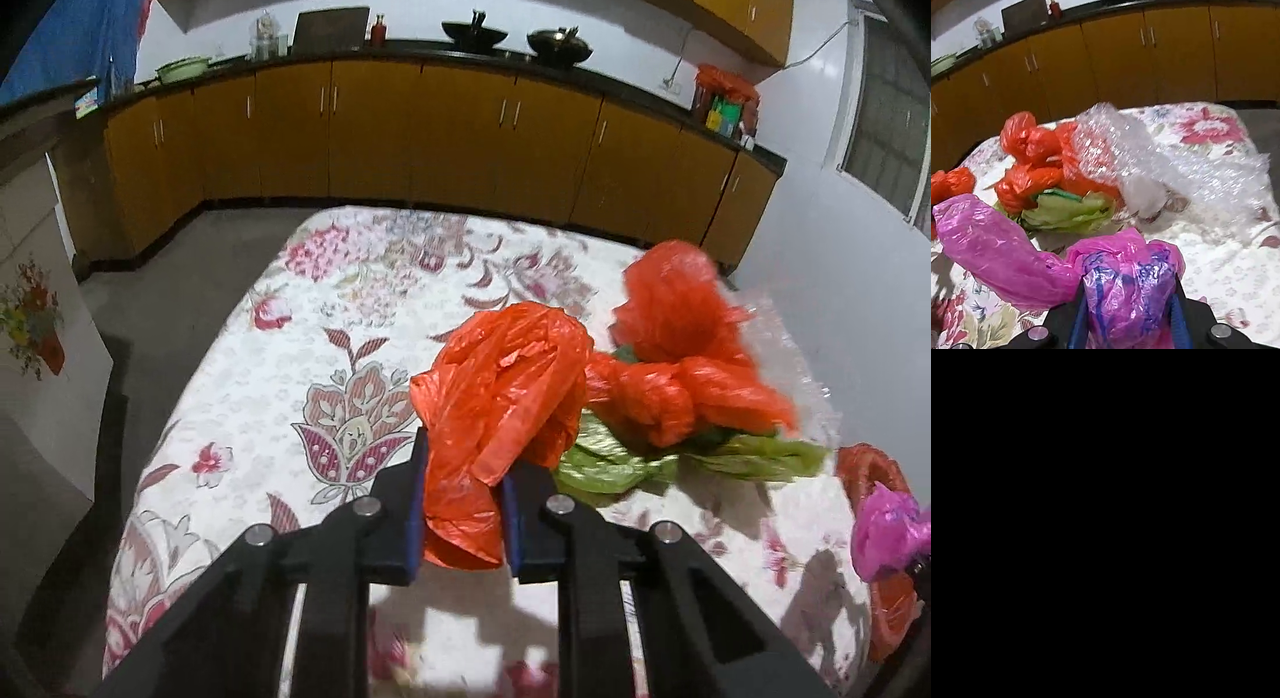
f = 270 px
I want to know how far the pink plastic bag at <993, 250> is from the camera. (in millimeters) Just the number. 86
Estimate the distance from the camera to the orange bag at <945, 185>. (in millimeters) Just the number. 272
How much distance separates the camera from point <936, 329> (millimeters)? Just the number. 197
